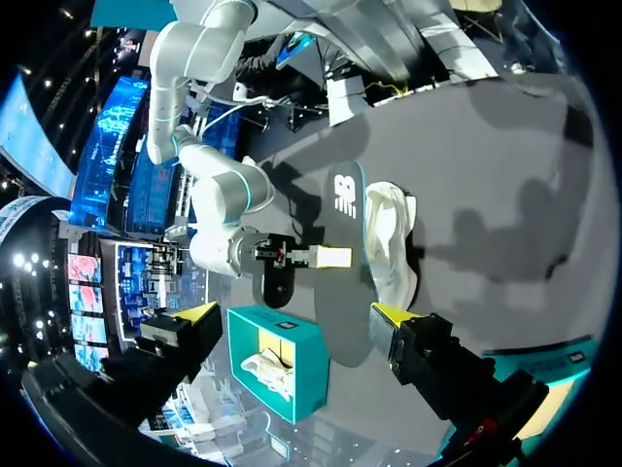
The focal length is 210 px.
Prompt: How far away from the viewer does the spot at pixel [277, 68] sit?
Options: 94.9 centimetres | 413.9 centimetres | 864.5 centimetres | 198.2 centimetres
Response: 94.9 centimetres

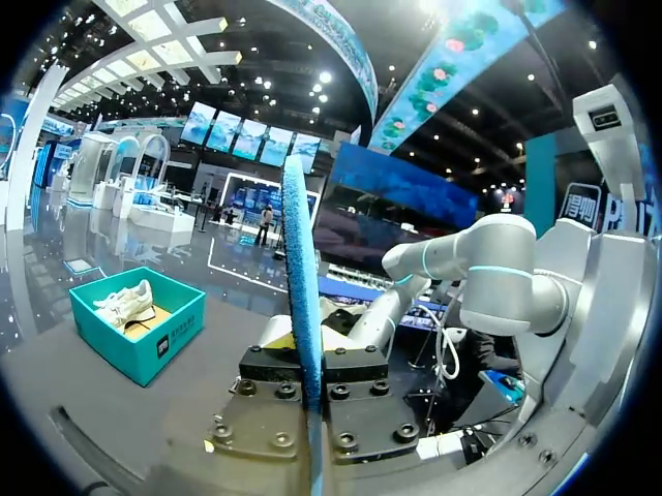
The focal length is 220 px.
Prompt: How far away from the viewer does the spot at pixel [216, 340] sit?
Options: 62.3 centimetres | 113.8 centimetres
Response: 62.3 centimetres

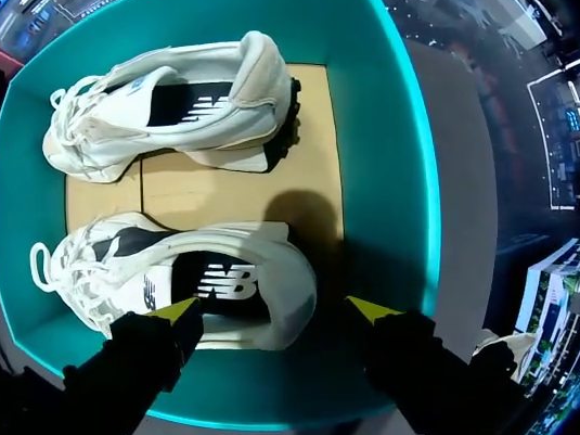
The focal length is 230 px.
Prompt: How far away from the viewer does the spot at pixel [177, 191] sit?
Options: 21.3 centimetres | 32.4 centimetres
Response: 21.3 centimetres

